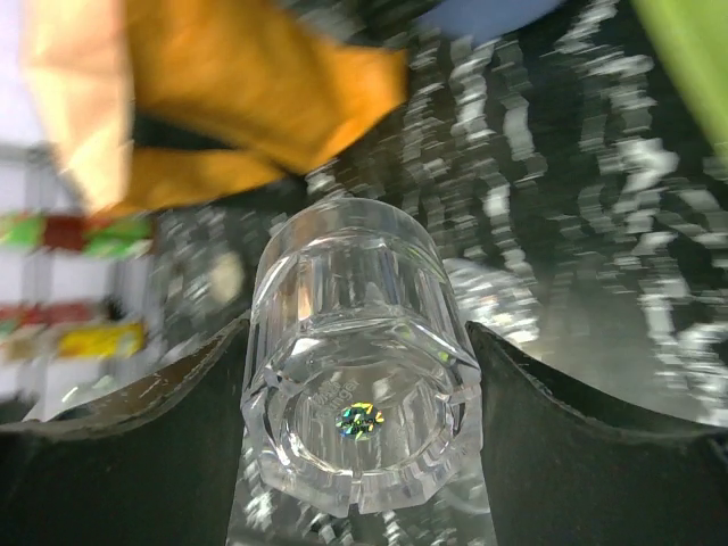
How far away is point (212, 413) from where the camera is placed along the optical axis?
0.104 meters

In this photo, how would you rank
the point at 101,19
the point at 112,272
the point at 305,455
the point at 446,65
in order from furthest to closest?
the point at 112,272, the point at 446,65, the point at 101,19, the point at 305,455

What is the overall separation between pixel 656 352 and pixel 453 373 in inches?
11.99

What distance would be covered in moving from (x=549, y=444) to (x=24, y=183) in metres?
0.735

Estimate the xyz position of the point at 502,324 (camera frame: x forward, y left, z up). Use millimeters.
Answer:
(427, -128, -45)

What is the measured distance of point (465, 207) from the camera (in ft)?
1.469

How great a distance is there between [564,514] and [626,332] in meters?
0.332

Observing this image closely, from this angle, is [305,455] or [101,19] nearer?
[305,455]

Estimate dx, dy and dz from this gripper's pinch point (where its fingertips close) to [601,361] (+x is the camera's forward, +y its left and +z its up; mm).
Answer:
(222, -197, -51)

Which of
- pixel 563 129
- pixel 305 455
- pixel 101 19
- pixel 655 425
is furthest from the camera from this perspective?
pixel 563 129

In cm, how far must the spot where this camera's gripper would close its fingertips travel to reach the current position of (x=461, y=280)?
32.0

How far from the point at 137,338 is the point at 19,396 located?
0.237m

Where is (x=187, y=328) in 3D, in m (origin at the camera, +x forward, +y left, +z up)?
(0.785, 0.321, -0.089)

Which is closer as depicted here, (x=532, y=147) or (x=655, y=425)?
(x=655, y=425)

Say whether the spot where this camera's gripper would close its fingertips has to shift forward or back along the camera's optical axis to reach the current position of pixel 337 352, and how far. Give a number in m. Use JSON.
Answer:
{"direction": "back", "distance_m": 0.033}

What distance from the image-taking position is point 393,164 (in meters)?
0.505

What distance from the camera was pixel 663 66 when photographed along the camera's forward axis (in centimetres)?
33.8

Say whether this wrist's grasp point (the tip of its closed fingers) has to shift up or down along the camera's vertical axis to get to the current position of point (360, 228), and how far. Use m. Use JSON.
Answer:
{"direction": "up", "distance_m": 0.037}

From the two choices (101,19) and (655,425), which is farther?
(101,19)

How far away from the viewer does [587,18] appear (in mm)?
371

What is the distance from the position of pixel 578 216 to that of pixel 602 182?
0.108 feet

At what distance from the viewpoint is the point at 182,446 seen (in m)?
0.088

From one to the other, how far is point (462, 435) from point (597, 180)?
1.048 feet

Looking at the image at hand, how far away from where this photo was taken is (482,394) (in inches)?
4.99

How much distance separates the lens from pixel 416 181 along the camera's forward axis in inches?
19.09

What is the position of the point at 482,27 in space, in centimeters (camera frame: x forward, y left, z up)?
(38.6, -10.0, 21.8)

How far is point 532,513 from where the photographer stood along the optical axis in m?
0.092
